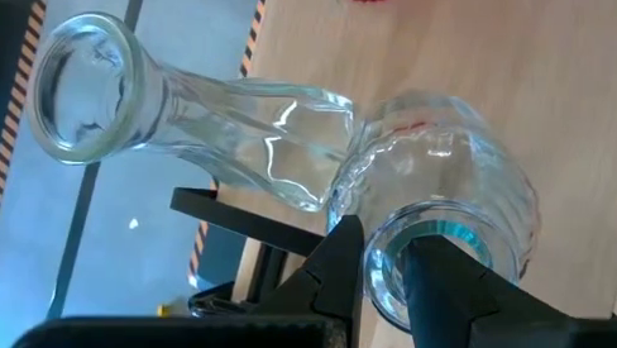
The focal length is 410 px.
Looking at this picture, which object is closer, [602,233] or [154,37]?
[602,233]

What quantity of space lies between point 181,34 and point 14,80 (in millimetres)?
914

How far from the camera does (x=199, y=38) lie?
5.001ft

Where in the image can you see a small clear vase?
(441,194)

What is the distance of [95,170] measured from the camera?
1.703 m

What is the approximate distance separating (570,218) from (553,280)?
27mm

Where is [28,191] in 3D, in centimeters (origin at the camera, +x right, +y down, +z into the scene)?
(-118.4, 7.4, 185.5)

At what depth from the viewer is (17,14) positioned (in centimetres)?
195.1

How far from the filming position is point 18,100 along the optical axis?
1.909 m

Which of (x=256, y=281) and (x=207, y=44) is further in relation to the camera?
(x=207, y=44)

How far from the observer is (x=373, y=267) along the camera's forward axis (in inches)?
4.07

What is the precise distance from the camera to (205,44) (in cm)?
151.2

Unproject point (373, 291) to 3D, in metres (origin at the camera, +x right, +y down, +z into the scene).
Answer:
(0.017, 0.031, 0.106)

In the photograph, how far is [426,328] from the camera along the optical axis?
0.081 metres

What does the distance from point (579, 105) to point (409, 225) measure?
0.117 m

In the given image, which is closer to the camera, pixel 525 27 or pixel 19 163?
pixel 525 27

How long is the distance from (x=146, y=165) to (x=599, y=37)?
161.5 centimetres

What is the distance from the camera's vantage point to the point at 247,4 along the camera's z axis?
1.447 meters
